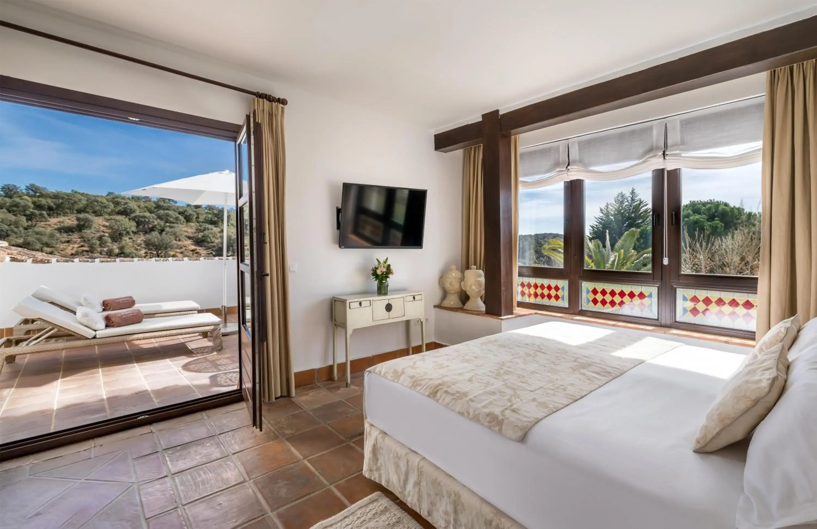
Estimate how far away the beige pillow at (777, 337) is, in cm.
180.2
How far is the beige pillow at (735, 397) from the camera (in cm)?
114.9
